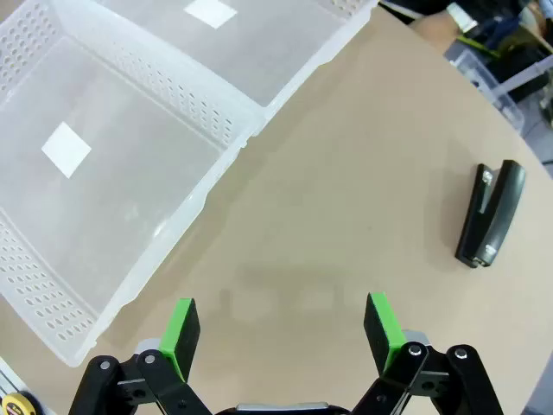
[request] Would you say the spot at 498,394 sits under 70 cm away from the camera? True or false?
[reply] True.
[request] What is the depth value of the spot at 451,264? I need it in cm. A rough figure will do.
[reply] 29 cm.
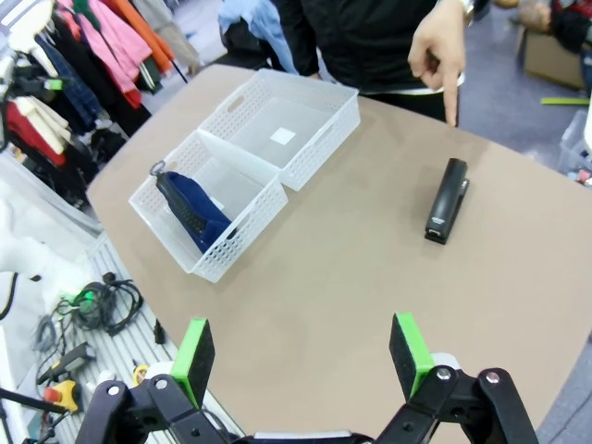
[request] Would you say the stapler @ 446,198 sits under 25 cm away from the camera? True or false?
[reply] False.
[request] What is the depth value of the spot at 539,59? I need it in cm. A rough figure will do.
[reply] 147 cm.
